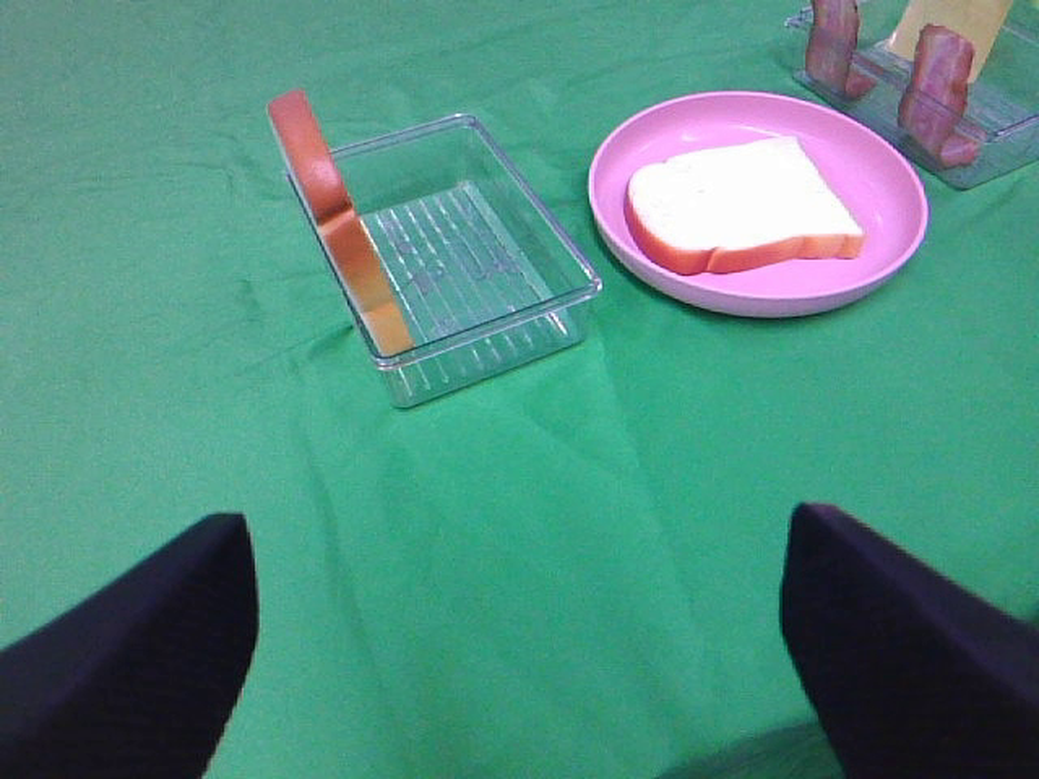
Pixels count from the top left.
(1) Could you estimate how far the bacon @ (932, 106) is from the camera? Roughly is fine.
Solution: It's 54 centimeters away.
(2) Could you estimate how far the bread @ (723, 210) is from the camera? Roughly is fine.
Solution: It's 51 centimeters away.
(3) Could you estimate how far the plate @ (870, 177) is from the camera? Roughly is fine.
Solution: It's 54 centimeters away.
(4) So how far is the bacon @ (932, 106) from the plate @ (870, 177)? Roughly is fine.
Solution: Estimated: 6 centimeters.
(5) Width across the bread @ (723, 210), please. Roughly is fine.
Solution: Just about 13 centimeters.
